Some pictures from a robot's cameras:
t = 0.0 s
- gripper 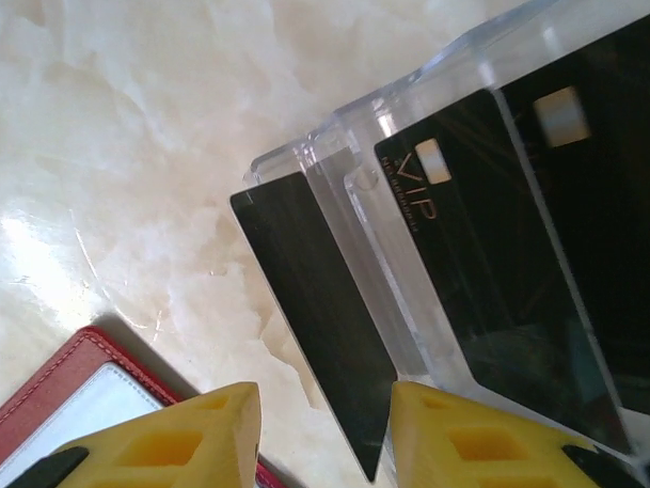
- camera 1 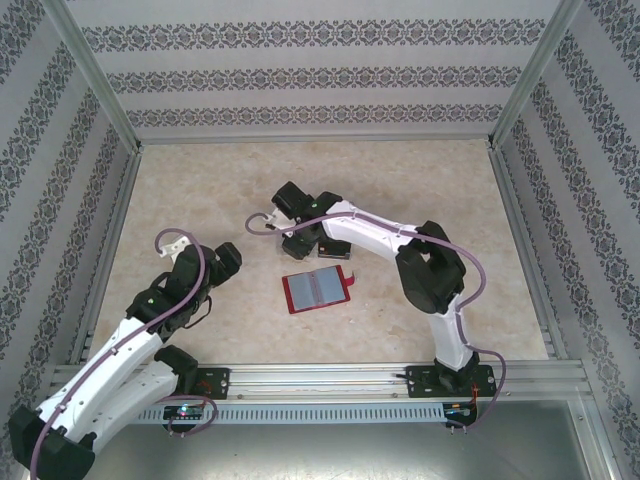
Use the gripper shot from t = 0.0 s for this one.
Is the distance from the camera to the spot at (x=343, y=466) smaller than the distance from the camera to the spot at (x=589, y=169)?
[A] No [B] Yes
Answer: A
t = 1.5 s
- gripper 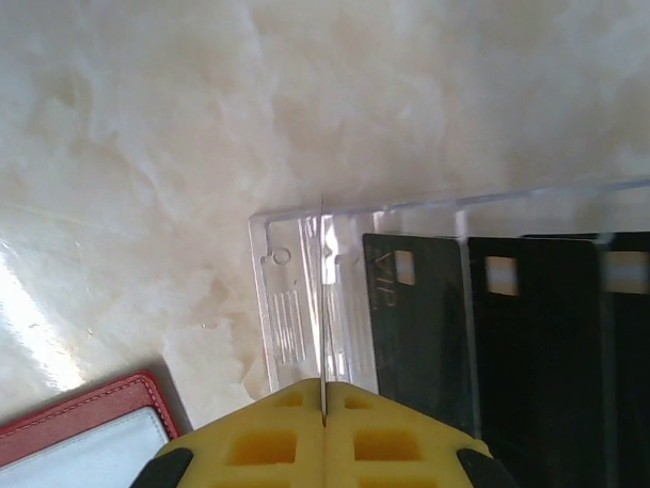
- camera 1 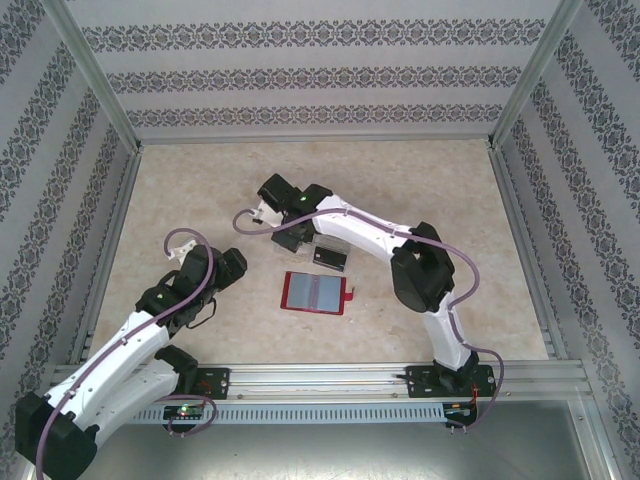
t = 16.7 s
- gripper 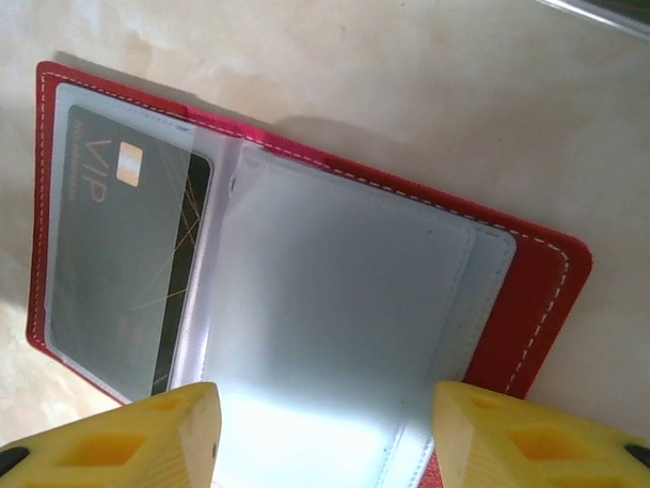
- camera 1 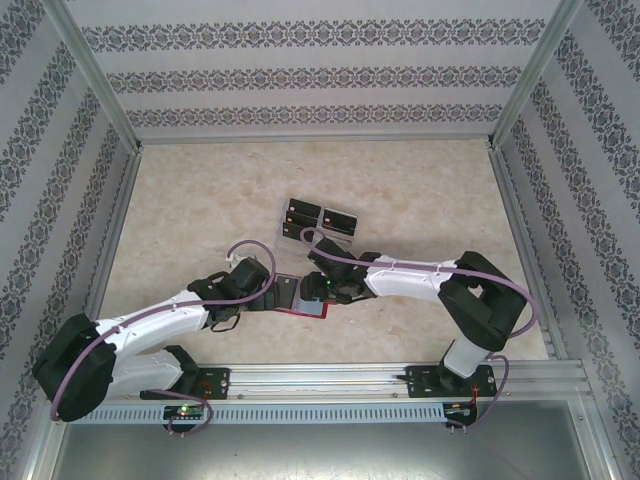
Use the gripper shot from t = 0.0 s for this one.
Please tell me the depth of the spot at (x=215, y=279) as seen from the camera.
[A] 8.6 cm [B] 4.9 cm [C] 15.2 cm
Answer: C
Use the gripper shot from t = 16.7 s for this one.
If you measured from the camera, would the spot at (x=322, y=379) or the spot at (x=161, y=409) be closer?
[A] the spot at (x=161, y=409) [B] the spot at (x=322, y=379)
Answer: A
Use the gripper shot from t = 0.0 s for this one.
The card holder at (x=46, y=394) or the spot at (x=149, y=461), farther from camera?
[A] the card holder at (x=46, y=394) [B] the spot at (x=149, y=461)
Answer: A
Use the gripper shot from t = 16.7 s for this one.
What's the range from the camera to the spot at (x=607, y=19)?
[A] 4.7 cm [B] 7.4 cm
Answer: B
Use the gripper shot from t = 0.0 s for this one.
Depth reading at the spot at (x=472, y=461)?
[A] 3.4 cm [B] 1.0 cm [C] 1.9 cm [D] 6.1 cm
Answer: D
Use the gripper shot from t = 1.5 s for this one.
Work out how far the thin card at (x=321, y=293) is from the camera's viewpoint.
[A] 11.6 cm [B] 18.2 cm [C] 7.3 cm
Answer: B
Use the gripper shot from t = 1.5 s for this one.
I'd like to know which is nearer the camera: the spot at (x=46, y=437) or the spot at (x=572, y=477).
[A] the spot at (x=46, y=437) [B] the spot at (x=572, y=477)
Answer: B
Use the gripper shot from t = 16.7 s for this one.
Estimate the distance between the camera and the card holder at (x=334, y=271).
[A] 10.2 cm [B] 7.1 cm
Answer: A
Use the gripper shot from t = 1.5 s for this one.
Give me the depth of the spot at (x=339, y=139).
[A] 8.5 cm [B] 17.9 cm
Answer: B
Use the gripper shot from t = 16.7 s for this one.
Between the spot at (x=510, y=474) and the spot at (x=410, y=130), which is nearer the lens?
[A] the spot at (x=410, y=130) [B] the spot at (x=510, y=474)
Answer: B
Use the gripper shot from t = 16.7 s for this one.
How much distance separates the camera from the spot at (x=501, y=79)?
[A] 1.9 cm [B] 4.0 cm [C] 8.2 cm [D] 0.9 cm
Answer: C
